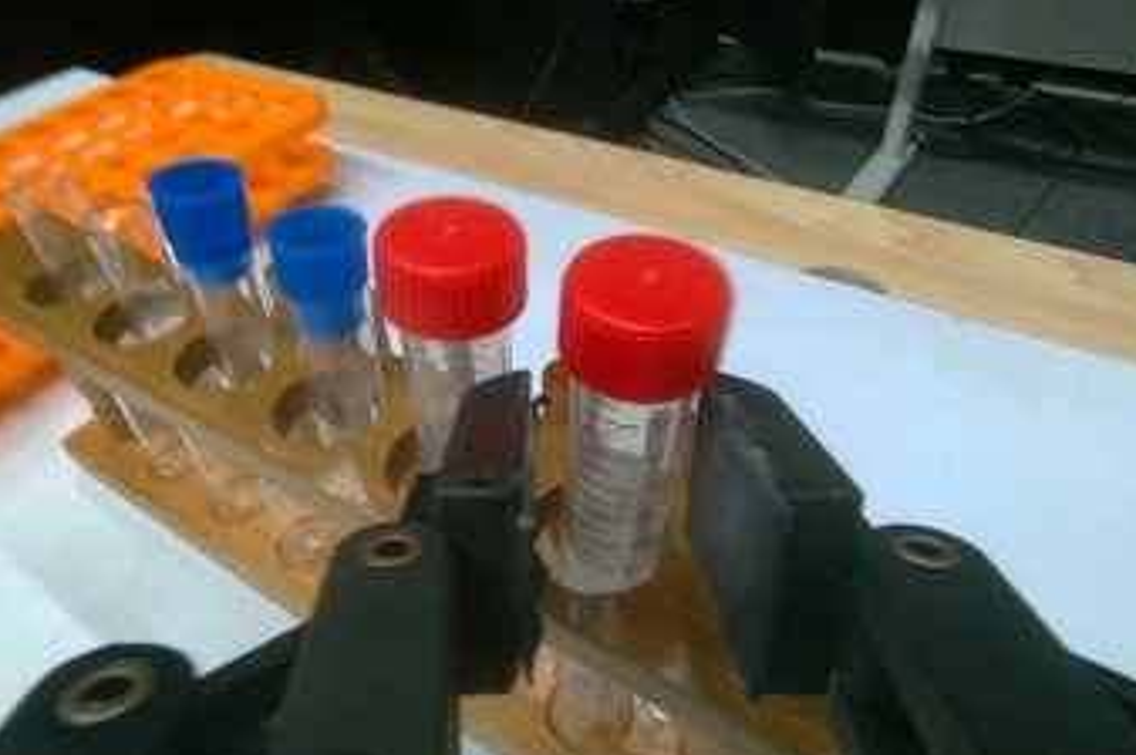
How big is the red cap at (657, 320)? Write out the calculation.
Actual span ≈ 1.6 cm
Edge pixels: (561, 320), (726, 320)
Span in the image = 726 - 561 = 165 px
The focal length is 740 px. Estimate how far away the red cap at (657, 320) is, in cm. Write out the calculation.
Distance from the camera = focal length · actual span / span in the image = 740 · 1.6 / 165 = 7.2 cm
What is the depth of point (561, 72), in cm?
150.7
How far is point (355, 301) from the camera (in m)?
0.125
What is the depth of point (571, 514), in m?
0.095
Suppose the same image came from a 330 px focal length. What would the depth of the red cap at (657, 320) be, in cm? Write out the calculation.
Distance from the camera = focal length · actual span / span in the image = 330 · 1.6 / 165 = 3.2 cm
